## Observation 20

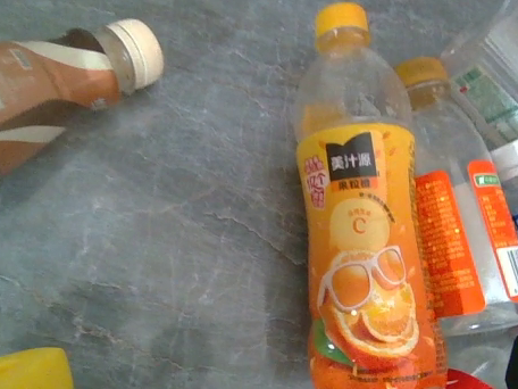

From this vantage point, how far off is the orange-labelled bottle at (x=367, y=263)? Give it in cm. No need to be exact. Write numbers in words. Twenty centimetres
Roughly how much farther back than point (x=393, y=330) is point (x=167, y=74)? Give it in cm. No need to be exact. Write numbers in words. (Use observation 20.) Six centimetres
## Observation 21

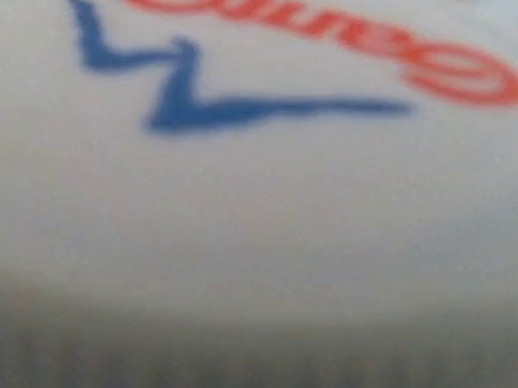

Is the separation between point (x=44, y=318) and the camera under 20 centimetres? Yes
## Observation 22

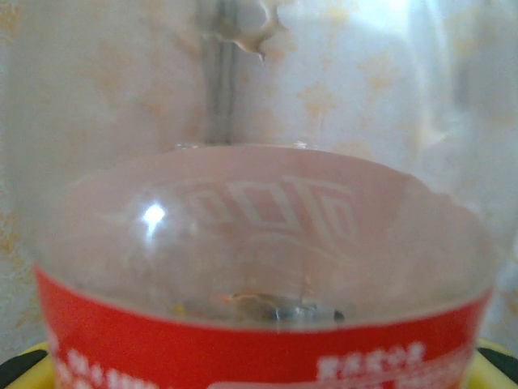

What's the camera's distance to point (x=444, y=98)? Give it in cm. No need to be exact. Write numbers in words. Thirty-six centimetres
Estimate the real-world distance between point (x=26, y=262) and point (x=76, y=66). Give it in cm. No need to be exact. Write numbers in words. Twenty-one centimetres
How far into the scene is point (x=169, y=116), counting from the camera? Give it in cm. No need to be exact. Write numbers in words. Forty-three centimetres
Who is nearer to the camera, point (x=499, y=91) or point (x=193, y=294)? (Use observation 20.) Point (x=193, y=294)
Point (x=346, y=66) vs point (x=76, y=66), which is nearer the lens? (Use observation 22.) Point (x=76, y=66)
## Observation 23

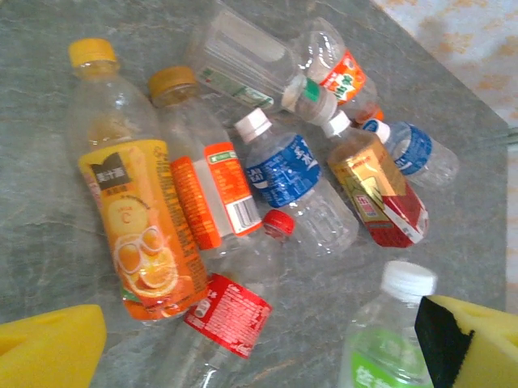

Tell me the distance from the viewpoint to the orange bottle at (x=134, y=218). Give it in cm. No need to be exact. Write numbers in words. Twenty-one centimetres
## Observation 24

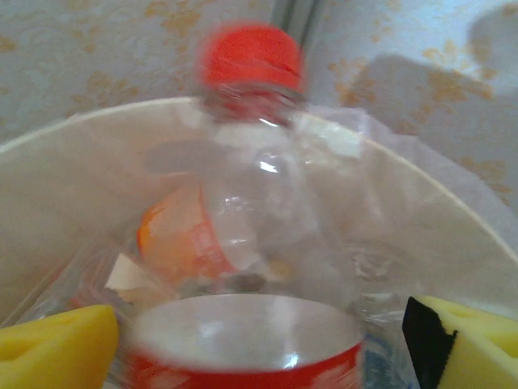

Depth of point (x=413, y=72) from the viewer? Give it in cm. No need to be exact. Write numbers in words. Twenty-six centimetres
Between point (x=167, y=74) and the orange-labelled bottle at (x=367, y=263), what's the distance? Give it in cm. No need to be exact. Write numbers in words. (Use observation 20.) Fifteen centimetres
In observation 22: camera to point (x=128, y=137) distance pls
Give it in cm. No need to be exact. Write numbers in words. Thirty-eight centimetres
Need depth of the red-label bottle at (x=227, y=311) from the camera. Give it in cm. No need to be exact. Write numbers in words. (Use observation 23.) Twenty-four centimetres
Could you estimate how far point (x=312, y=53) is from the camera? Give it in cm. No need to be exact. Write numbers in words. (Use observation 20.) Twenty-nine centimetres
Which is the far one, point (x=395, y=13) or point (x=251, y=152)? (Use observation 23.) Point (x=395, y=13)
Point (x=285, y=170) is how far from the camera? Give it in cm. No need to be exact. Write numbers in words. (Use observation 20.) Twenty-six centimetres
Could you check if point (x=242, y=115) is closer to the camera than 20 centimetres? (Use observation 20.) No
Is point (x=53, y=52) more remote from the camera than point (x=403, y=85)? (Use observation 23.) No
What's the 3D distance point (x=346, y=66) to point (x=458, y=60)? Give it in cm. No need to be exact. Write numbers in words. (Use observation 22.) Twelve centimetres
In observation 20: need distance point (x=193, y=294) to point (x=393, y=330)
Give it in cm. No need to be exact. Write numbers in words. Ten centimetres
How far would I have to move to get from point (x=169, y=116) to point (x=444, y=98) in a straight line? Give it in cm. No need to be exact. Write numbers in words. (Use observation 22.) Thirty-four centimetres
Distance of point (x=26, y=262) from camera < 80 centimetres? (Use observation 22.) Yes
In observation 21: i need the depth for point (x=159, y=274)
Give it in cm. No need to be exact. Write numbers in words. Twelve centimetres
